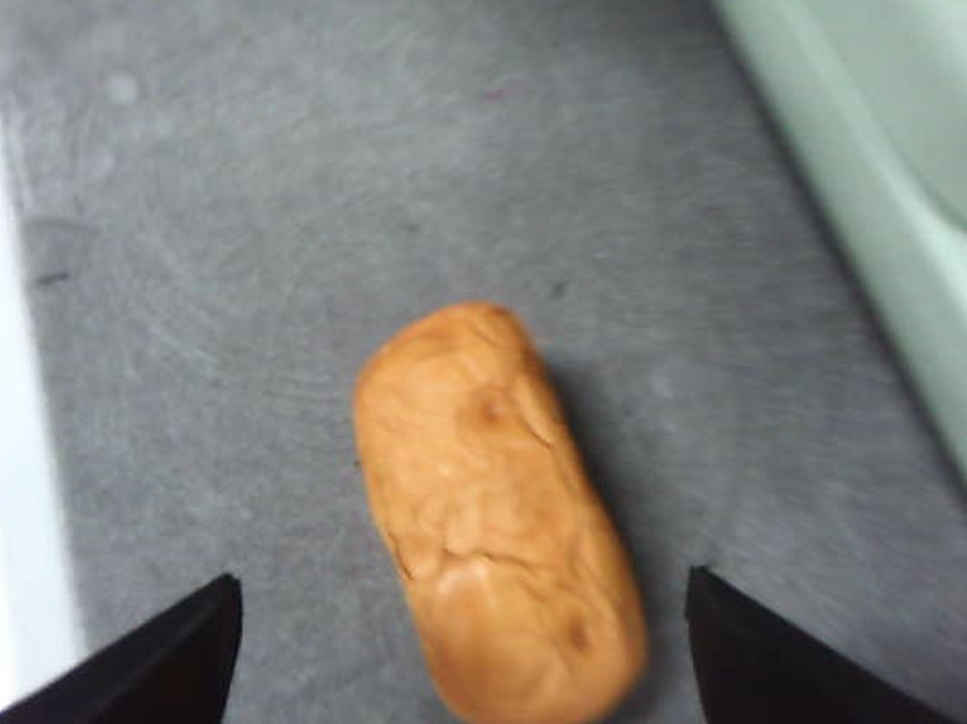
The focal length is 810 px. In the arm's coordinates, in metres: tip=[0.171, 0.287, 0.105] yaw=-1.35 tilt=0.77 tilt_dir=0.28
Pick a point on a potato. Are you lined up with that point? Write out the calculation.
Potato: at (492, 517)
Where the gripper would land, going straight down: (475, 628)
Gap right in the picture ~ 0.003 m
Gap up in the picture ~ 0.020 m
Picture right, in the arm's axes = (cos(yaw), sin(yaw)) = (cos(-1.35), sin(-1.35)) = (0.219, -0.976)
Picture up, in the arm's axes = (-sin(yaw), cos(yaw)) = (0.976, 0.219)
Move = gap right * picture right + gap up * picture up = 0.003 * (0.219, -0.976) + 0.020 * (0.976, 0.219) = (0.020, 0.001) m
Goal = tip + move = (0.171, 0.287) + (0.020, 0.001) = (0.191, 0.288) m
Length of the move = sqrt(0.020**2 + 0.001**2) = 0.02002 m
Lined up (within 0.02 m)? 0.02002 >= 0.02, so no
